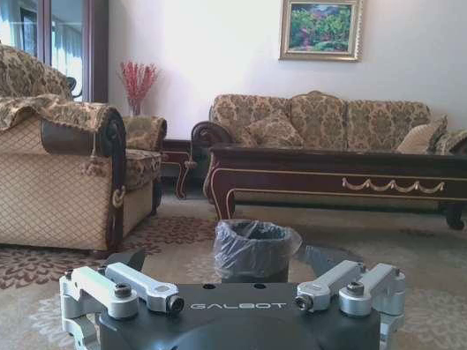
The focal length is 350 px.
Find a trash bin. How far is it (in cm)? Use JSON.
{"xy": [253, 250], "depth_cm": 101.4}
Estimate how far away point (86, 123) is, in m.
1.298
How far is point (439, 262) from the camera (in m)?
1.651
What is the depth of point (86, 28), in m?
3.276
